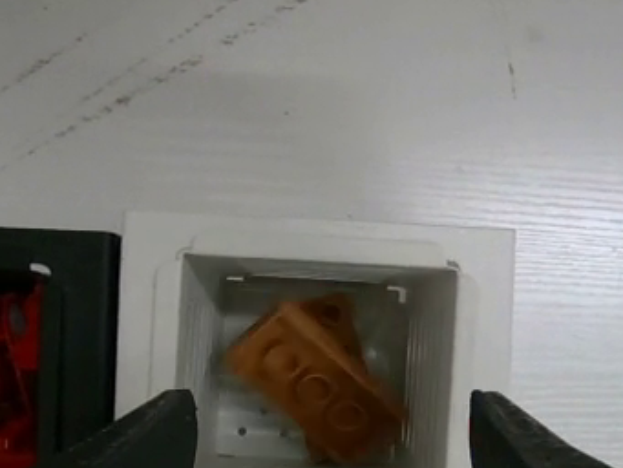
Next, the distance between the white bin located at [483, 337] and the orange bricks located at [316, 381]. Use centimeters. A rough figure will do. Taking depth into account, the white bin located at [483, 337] and the orange bricks located at [316, 381] are 10 centimeters apart.
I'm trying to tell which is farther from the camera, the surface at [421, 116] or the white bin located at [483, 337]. Between the surface at [421, 116] and the white bin located at [483, 337], the object deeper in the scene is the surface at [421, 116].
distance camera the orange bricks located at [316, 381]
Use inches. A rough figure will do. The orange bricks located at [316, 381] is at a depth of 11 inches.
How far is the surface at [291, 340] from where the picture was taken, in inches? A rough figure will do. The depth of the surface at [291, 340] is 11 inches.
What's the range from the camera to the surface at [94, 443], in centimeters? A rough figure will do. In this image, the depth of the surface at [94, 443] is roughly 11 centimeters.
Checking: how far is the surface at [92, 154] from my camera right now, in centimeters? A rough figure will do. The estimated depth of the surface at [92, 154] from the camera is 33 centimeters.
